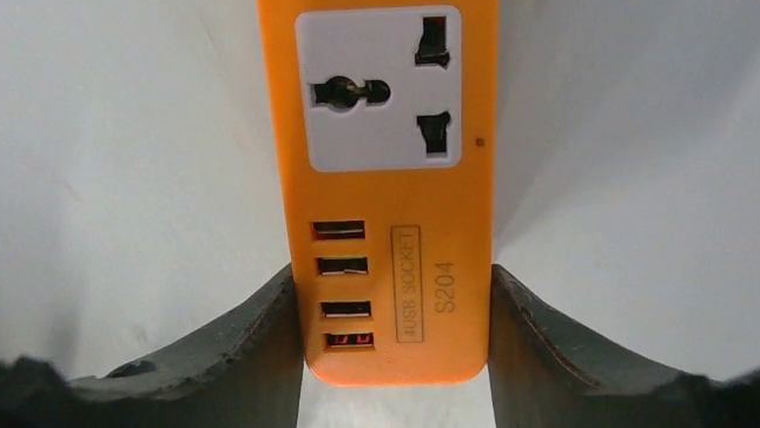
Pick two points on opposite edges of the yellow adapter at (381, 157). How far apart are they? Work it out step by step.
Real size: about 4.7 cm
Edge pixels: (278, 157), (493, 157)
Size in pixels = 493 - 278 = 215 px
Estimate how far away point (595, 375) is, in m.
0.070
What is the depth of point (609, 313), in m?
0.165
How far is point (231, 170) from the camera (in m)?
0.148
